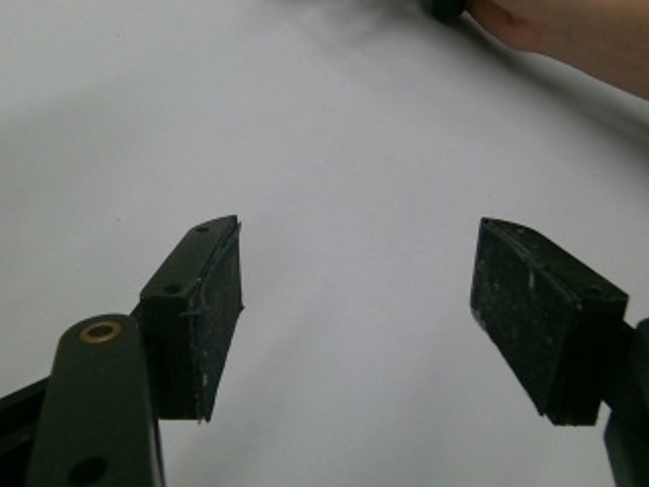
depth of the spot at pixel <41, 205>
(1) 11.8 cm
(2) 17.6 cm

2

Has the spot at pixel <394, 43> got more than 40 cm of space between it and the camera?
(1) Yes
(2) No

2

Which of the spot at pixel <23, 138> and the spot at pixel <449, 254> is the camera farther from?
(1) the spot at pixel <23, 138>
(2) the spot at pixel <449, 254>

2

Which one is closer up, the spot at pixel <293, 141> or the spot at pixel <499, 459>?
(1) the spot at pixel <293, 141>
(2) the spot at pixel <499, 459>

2

How far is the spot at pixel <23, 138> away from the spot at pixel <499, 459>?
(1) 7.0 cm
(2) 24.7 cm
(3) 13.1 cm
(4) 46.4 cm

2

